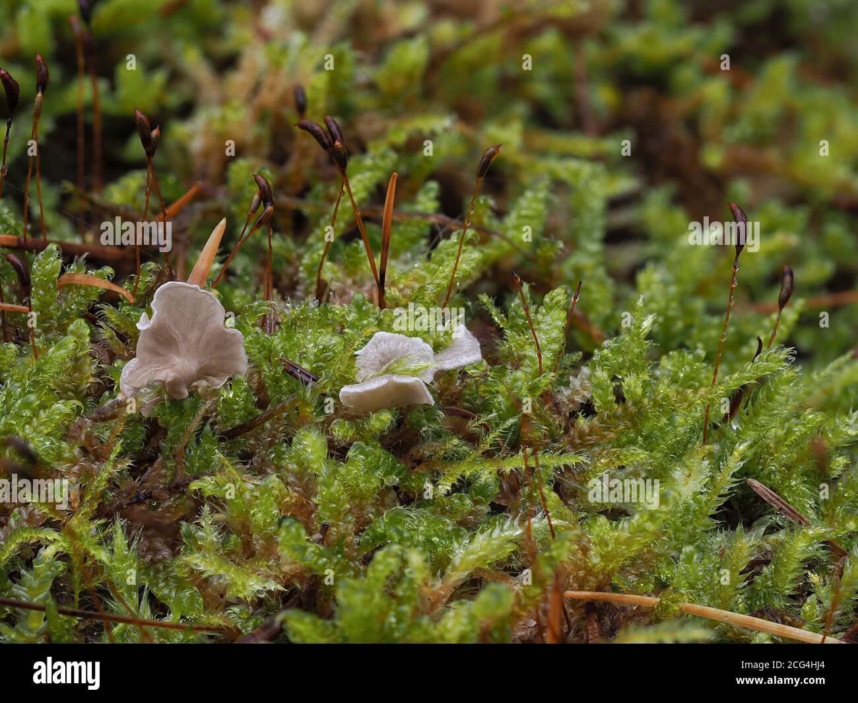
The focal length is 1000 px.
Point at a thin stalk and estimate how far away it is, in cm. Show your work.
Pixel: (707, 614)
Endpoints: (568, 591), (841, 642)
Apparent size = √((841 - 568)² + (642 - 591)²) = 278 px
True size ≈ 2.3 cm
Depth = focal length × true size / apparent size = 1000 × 2.3 / 278 = 8.3 cm
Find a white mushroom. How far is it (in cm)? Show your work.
Pixel: (403, 369)
Endpoints: (340, 395), (479, 342)
Apparent size = √((479 - 340)² + (395 - 342)²) = 149 px
True size ≈ 1.3 cm
Depth = focal length × true size / apparent size = 1000 × 1.3 / 149 = 8.7 cm
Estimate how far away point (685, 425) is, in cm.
9.2
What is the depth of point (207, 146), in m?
0.125
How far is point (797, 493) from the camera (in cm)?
9.2
